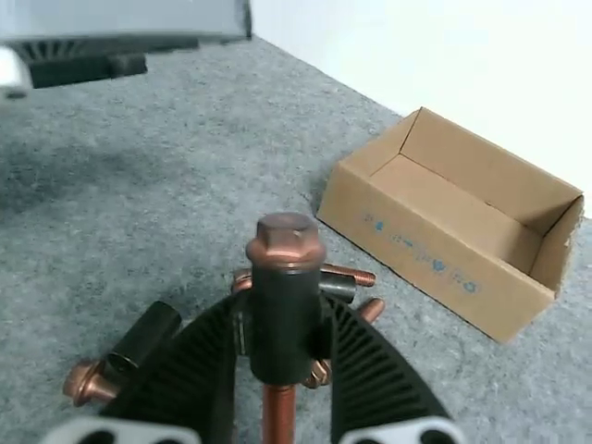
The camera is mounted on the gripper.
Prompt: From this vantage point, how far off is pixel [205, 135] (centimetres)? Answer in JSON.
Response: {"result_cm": 35.0}

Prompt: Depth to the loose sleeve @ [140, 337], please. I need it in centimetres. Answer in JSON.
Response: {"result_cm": 19.4}

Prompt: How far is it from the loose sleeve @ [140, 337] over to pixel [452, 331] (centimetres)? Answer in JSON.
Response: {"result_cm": 18.2}

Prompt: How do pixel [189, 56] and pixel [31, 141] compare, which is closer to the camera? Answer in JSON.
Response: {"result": "pixel [31, 141]"}

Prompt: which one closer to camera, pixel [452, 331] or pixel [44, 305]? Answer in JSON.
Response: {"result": "pixel [44, 305]"}

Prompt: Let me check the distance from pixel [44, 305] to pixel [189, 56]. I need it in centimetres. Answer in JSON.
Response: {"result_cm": 32.6}

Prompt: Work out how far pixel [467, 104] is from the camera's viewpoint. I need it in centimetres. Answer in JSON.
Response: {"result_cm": 43.3}

